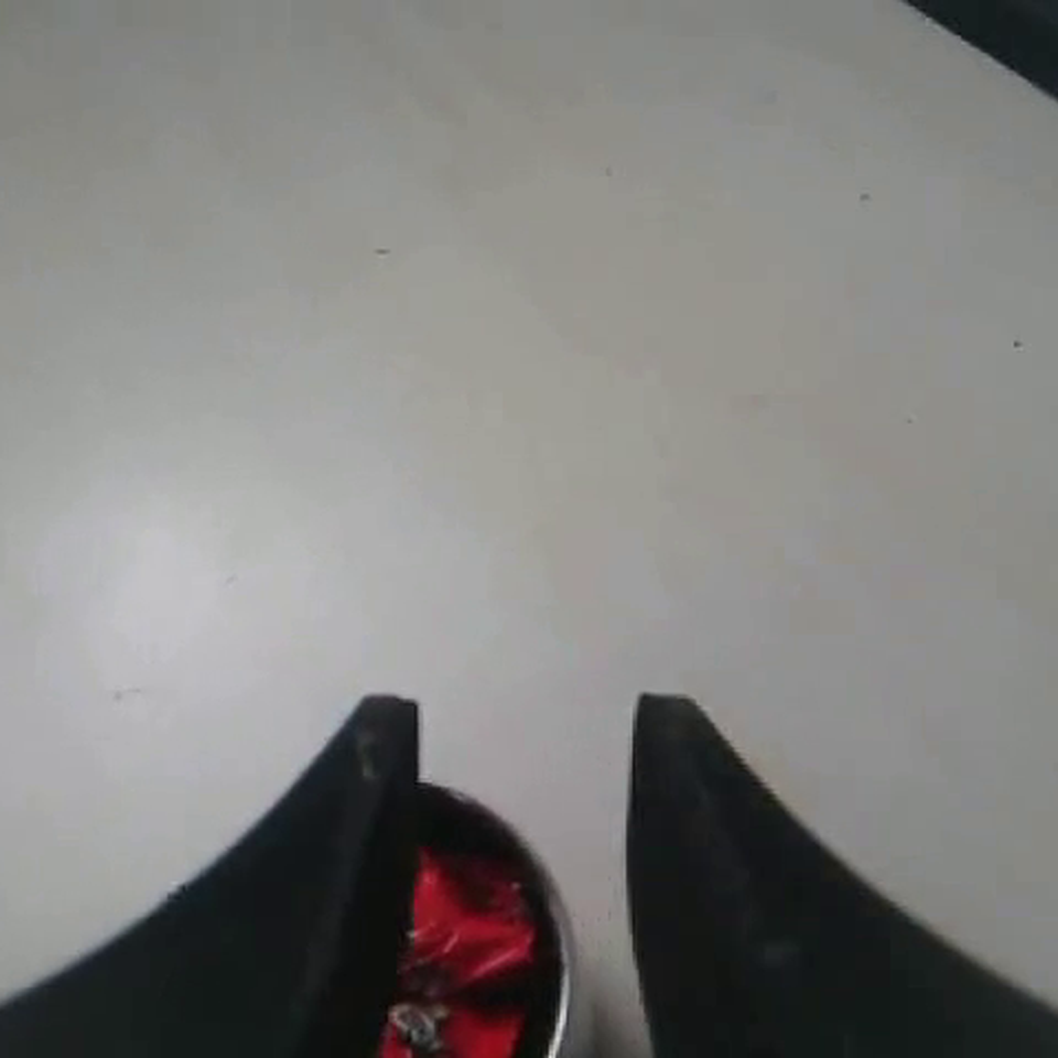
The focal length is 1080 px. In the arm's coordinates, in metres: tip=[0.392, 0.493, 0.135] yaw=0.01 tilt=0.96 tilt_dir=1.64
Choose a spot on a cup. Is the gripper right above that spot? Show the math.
Cup: at (549, 951)
Where the gripper would land: (560, 925)
Gap right in the picture ≈ -0.002 m
Gap up in the picture ≈ -0.004 m
Picture right, in the arm's axes = (cos(yaw), sin(yaw)) = (cos(0.01), sin(0.01)) = (1.000, 0.010)
Picture up, in the arm's axes = (-sin(yaw), cos(yaw)) = (-0.010, 1.000)
Move = gap right · picture right + gap up · picture up = -0.002 · (1.000, 0.010) + (-0.004) · (-0.010, 1.000) = (-0.002, -0.004) m
Target = tip + move = (0.392, 0.493) + (-0.002, -0.004) = (0.390, 0.489) m
Length of the move = √((-0.002)² + (-0.004)²) = 0.004 m
Lined up (within 0.02 m)? 0.004 < 0.02, so yes
